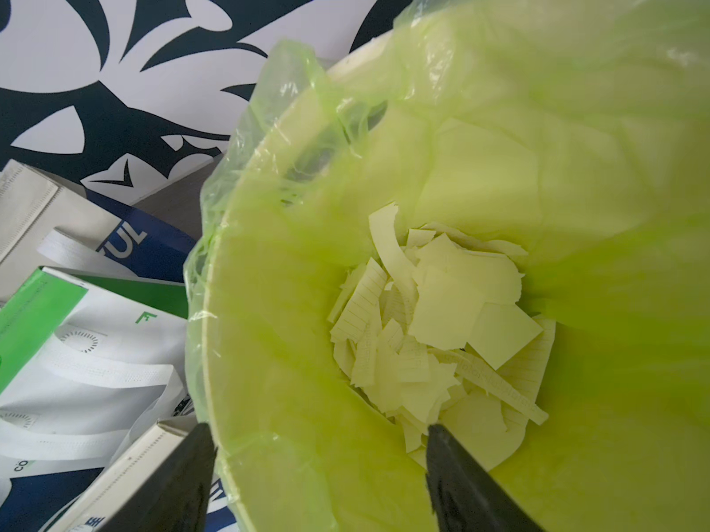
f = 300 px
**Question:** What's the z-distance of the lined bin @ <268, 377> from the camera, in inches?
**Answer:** Around 6.2 inches.

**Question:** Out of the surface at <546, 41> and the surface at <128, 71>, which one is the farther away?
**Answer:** The surface at <128, 71>, I'd say.

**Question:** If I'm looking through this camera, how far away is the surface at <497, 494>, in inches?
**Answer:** I'd estimate 2.6 inches.

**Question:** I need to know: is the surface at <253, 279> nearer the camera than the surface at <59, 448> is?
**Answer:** Yes.

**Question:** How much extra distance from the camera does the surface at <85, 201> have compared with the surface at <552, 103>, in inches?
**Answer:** Looks like 3.5 inches.

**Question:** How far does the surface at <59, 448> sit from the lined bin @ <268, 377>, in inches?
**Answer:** That's roughly 9.0 inches.

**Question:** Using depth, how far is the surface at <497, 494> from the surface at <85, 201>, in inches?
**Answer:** Close to 14.5 inches.

